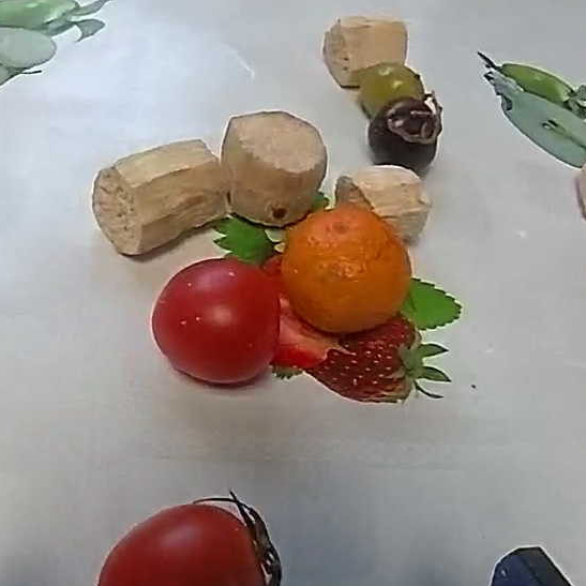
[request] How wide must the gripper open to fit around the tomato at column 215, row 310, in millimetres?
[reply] 32 mm
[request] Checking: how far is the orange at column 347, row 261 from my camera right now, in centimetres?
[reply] 17.0 cm
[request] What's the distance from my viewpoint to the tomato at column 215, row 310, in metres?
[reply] 0.159 m
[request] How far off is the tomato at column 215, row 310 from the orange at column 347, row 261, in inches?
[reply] 1.5 in
